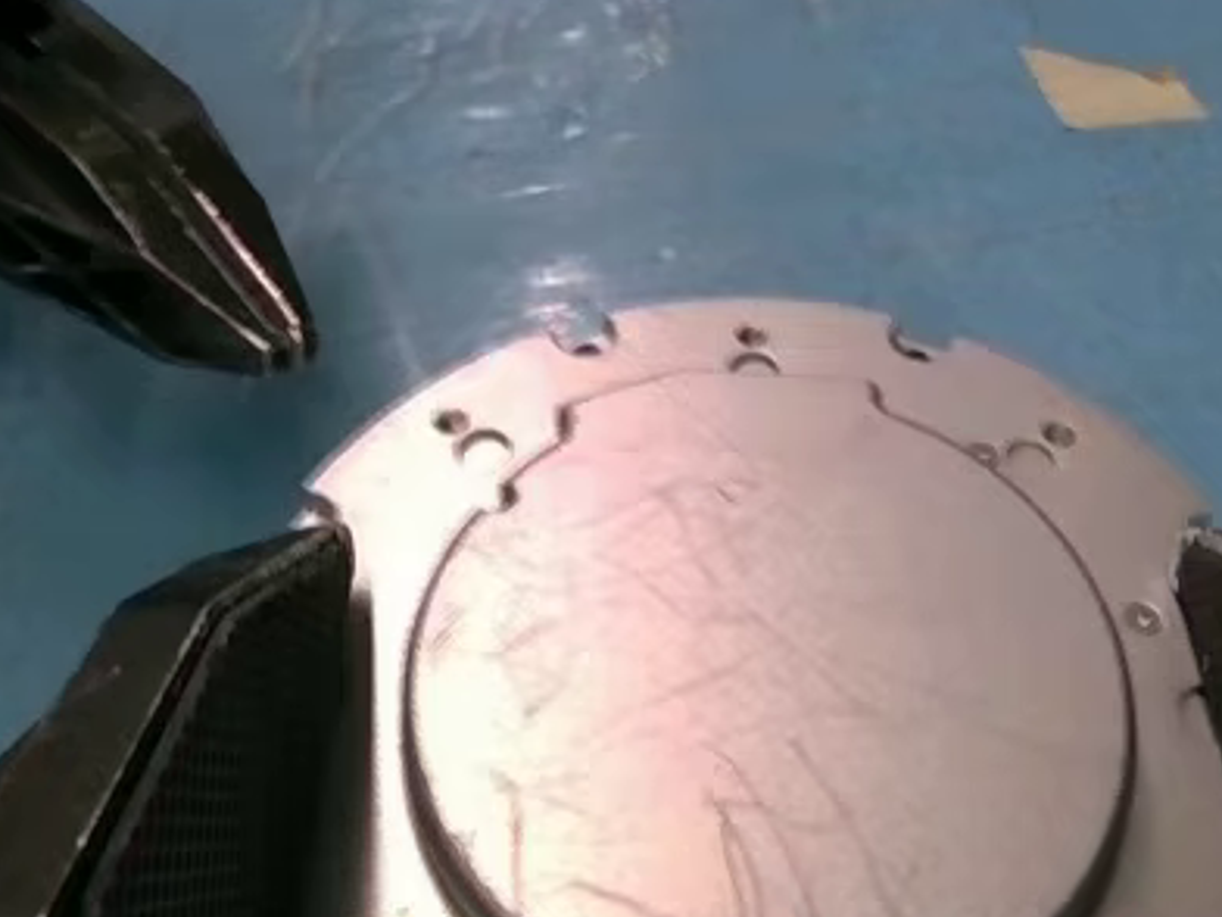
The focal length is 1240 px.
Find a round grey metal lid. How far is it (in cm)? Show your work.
Location: (787, 778)
Endpoints: (353, 751), (1217, 751)
Size in pixels = 1217 - 353 = 864 px
Physical size ~ 6.3 cm
Depth = focal length * physical size / size in pixels = 1240 * 6.3 / 864 = 9.0 cm
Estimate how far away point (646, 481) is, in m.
0.101
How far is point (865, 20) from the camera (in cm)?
25.0
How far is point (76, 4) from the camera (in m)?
0.167
